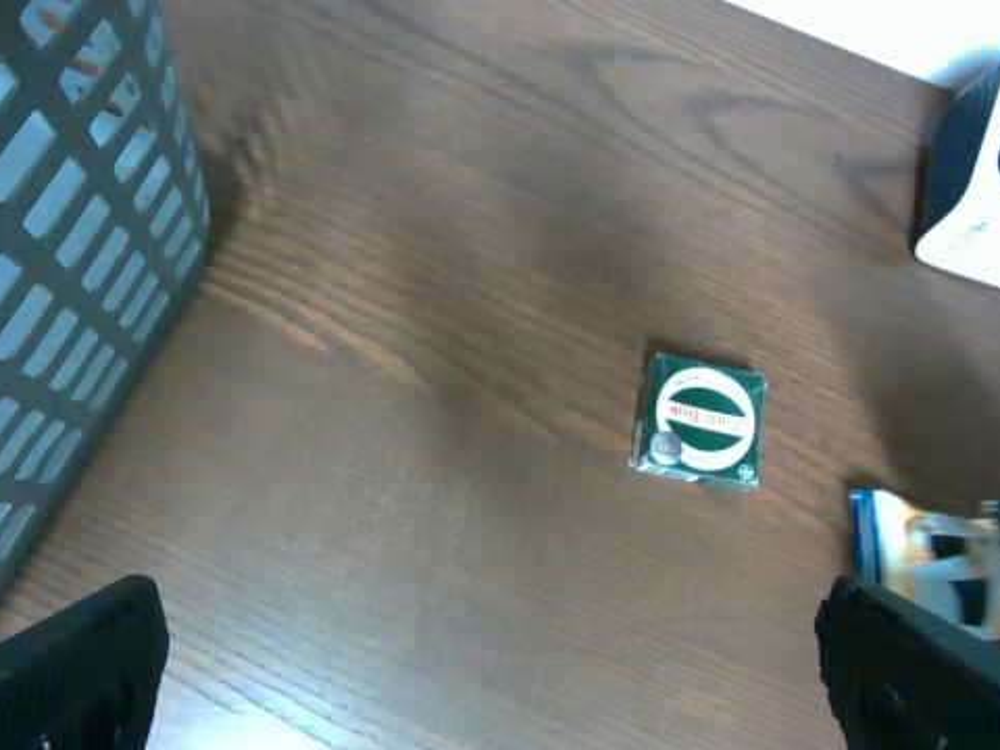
The green Zam-Buk box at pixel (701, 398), left or right of the fingertips, and how much?
a. left by 11.7 cm
b. right by 11.7 cm
Answer: b
Looking down the gripper's axis, how far ahead of the tips is the green Zam-Buk box?
a. 38.7 cm
b. 25.4 cm
Answer: b
